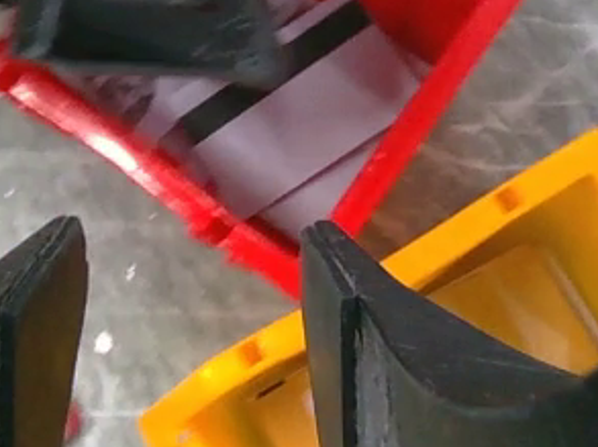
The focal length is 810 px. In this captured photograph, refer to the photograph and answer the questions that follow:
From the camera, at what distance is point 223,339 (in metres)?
0.323

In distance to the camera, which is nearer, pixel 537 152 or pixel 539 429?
pixel 539 429

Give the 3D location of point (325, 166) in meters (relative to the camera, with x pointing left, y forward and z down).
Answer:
(-0.010, 0.312, -0.022)

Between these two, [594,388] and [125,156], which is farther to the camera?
[125,156]

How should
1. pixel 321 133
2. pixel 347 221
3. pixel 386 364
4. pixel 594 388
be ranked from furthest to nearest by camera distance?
pixel 321 133 → pixel 347 221 → pixel 386 364 → pixel 594 388

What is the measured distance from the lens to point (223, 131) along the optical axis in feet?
1.037

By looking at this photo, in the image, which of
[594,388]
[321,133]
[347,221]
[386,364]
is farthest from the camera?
[321,133]

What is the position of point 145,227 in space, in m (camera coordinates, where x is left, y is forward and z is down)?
(0.063, 0.329, 0.002)

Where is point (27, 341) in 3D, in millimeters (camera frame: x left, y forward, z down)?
(37, 108, 16)

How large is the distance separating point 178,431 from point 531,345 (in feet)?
0.418

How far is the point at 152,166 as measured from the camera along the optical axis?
0.248 metres

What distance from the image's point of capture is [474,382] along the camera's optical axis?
0.073 meters

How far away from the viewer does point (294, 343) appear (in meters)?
0.243

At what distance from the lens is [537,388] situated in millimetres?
71

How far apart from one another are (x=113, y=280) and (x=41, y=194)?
49 millimetres

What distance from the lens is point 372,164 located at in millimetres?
246

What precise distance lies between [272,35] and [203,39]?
22 mm

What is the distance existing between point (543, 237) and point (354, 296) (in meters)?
0.210

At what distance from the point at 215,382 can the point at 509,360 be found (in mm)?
173

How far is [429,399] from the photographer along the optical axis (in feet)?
0.218

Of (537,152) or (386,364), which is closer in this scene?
(386,364)

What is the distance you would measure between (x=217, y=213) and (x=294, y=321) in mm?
40

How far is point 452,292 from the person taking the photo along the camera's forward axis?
30.1cm
